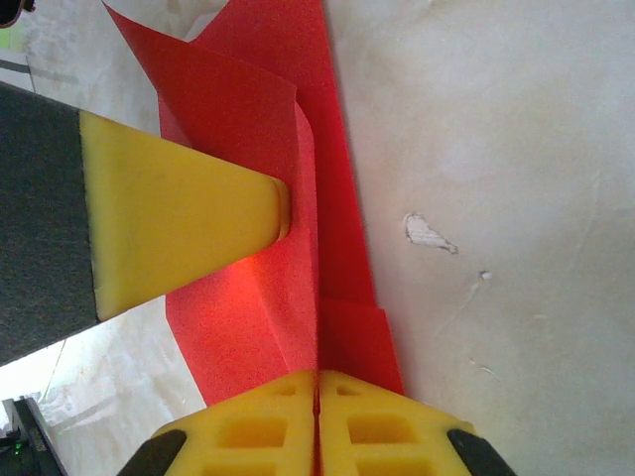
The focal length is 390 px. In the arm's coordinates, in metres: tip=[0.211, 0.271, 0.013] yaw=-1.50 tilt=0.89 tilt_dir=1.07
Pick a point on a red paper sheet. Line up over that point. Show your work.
Red paper sheet: at (248, 91)
Spot straight below the gripper: (335, 383)
Error right in the picture ≈ -0.029 m
Error up in the picture ≈ 0.078 m
Picture right, in the arm's axes = (cos(yaw), sin(yaw)) = (cos(-1.50), sin(-1.50)) = (0.071, -0.997)
Picture up, in the arm's axes = (-sin(yaw), cos(yaw)) = (0.997, 0.071)
Move = error right × picture right + error up × picture up = -0.029 × (0.071, -0.997) + 0.078 × (0.997, 0.071) = (0.076, 0.034) m
Goal = tip + move = (0.211, 0.271) + (0.076, 0.034) = (0.287, 0.305) m
Length of the move = √(0.076² + 0.034²) = 0.083 m
Already lined up (within 0.02 m)? 0.083 ≥ 0.02, so no
